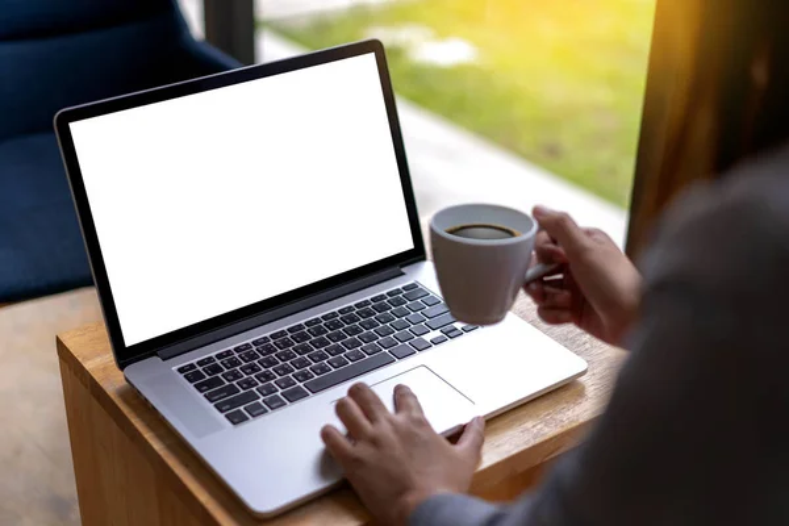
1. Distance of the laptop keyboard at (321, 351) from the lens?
133.4 cm
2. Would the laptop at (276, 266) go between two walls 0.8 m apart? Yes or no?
yes
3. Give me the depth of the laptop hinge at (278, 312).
138.2 cm
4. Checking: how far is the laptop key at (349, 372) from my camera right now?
131.4 cm
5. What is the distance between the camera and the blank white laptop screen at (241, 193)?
136.5 cm
